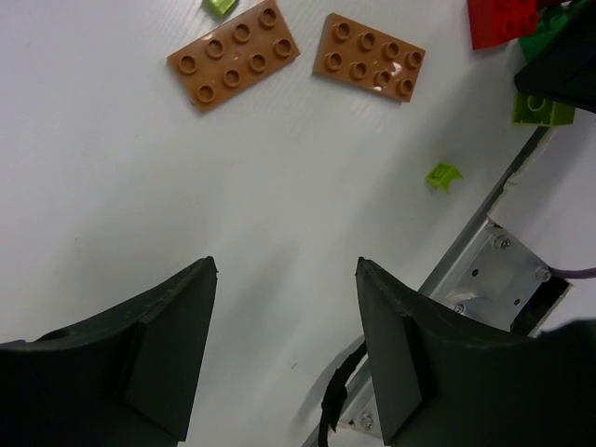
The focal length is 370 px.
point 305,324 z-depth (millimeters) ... 266
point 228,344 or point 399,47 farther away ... point 228,344
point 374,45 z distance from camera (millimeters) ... 205
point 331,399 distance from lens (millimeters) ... 279
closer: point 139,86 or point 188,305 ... point 188,305
